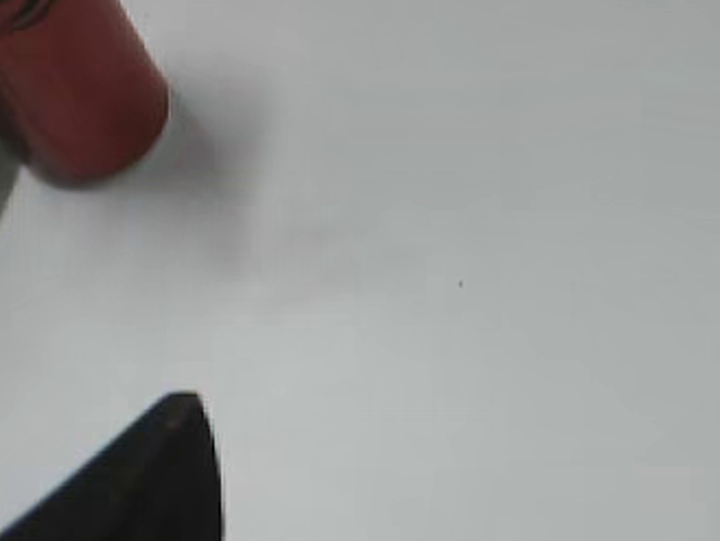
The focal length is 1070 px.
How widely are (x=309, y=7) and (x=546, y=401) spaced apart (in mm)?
174

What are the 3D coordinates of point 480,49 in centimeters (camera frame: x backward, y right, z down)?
(-38.2, 4.3, -7.9)

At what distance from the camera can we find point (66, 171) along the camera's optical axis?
380 mm

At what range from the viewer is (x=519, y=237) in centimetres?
34.9

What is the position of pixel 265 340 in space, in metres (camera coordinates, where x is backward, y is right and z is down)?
(-0.350, -0.030, 0.022)

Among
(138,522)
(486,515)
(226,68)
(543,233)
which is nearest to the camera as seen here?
(138,522)

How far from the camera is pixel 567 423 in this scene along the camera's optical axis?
32.0 cm

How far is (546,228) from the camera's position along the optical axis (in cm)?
34.8

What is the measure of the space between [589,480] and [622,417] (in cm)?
2.2

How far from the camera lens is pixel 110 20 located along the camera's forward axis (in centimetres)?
34.4

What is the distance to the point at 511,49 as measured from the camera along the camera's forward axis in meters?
0.379

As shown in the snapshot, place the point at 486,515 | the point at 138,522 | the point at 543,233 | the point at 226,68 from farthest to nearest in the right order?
the point at 226,68 → the point at 543,233 → the point at 486,515 → the point at 138,522

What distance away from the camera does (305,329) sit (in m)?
0.349

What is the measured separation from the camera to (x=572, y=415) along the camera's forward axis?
1.054 feet

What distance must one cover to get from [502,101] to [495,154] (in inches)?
0.84

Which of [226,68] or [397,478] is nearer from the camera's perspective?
[397,478]

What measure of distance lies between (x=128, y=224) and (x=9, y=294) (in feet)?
0.142

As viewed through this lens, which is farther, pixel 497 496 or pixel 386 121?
pixel 386 121

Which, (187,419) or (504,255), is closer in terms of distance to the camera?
(187,419)

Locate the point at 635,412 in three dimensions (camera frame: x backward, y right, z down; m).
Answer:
(-0.318, 0.083, 0.043)

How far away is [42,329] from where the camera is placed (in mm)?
365

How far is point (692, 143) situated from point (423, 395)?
12.5 centimetres

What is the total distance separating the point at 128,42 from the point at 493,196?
0.418ft
